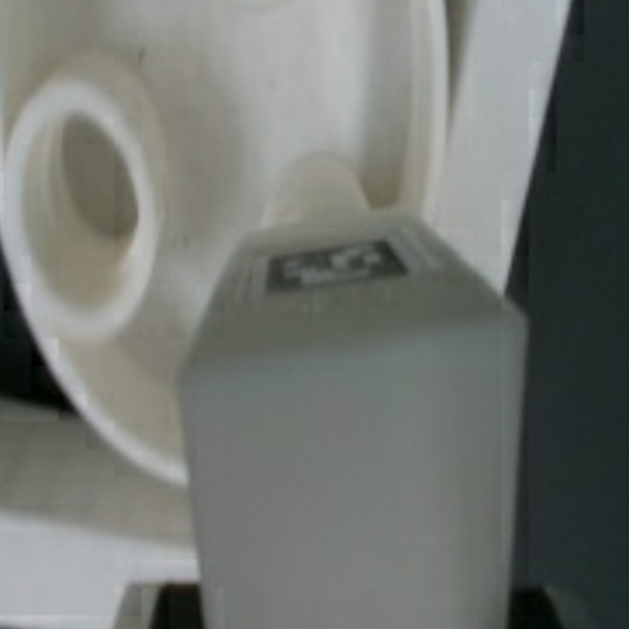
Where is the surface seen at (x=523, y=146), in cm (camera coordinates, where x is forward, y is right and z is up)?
(12.6, 4.8, 2.2)

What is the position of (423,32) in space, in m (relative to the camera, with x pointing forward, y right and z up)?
(0.127, 0.025, 0.036)

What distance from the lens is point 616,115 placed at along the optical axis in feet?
0.53

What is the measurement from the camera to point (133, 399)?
149mm

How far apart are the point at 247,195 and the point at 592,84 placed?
0.10 m

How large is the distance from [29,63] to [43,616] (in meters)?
0.08

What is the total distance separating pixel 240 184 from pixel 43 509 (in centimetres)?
7.0

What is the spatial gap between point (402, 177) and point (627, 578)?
133 mm

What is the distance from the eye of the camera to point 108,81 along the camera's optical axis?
133 millimetres

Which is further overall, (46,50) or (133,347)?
(133,347)

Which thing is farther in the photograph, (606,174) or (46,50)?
(606,174)

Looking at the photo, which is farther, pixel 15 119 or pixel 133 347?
pixel 133 347

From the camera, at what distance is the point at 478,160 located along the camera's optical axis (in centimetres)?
12.6

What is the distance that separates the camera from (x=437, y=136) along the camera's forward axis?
0.13 metres

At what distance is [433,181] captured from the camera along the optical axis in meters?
0.13

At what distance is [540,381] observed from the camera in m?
0.18

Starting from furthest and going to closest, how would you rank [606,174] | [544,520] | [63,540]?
[544,520] > [606,174] > [63,540]

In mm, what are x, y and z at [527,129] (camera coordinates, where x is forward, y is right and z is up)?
(126, 48, 24)

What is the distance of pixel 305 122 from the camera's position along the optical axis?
0.15 metres

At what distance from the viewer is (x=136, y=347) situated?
15.7 cm

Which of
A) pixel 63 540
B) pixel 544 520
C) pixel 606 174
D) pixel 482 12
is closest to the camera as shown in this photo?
pixel 482 12
